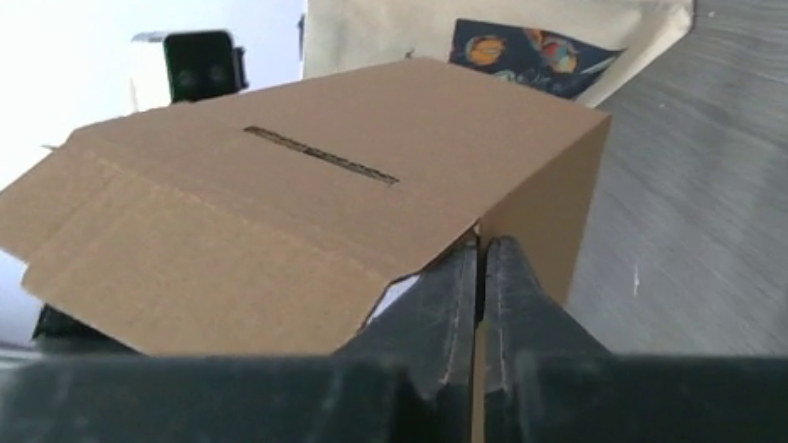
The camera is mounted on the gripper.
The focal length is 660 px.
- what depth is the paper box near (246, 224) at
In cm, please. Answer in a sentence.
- Along the camera's viewing axis, the paper box is 11.6 centimetres out.
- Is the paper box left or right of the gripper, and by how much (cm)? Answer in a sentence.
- Laterally, the paper box lies away from the gripper tips by 4.1 centimetres left.
